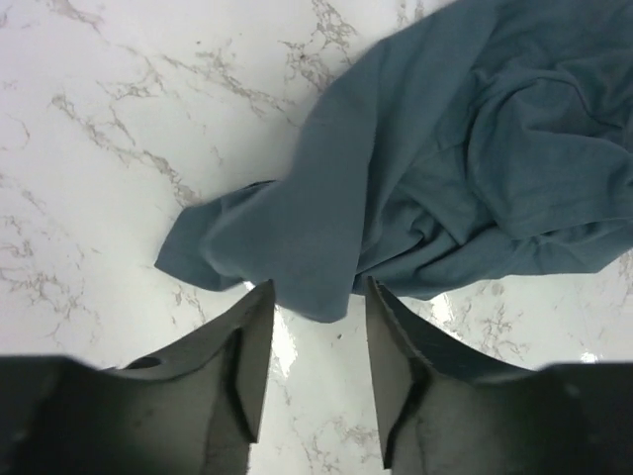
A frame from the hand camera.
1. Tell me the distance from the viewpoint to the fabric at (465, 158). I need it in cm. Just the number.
35.8
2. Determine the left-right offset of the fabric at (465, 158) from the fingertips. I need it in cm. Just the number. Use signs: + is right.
13.5
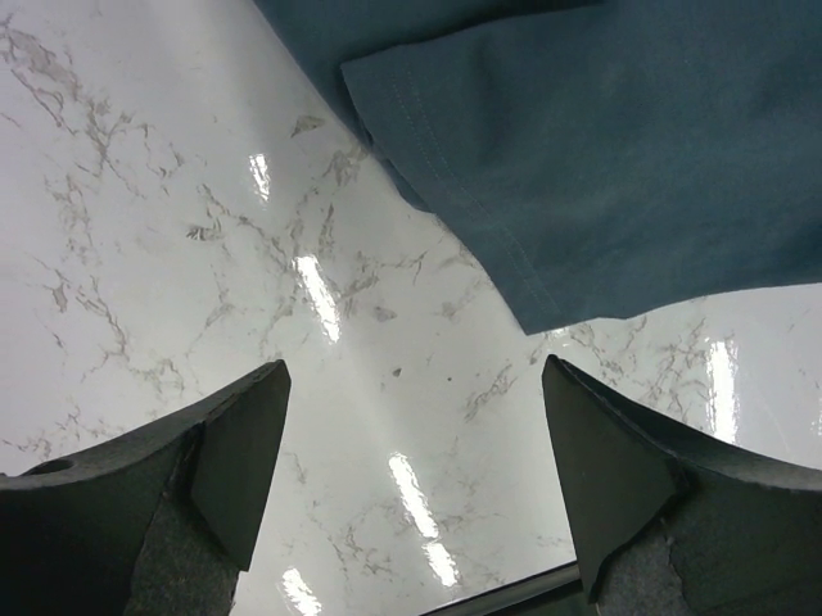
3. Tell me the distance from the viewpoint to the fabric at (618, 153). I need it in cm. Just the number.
19.4
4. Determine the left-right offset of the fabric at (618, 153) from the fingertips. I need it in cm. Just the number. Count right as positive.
7.9
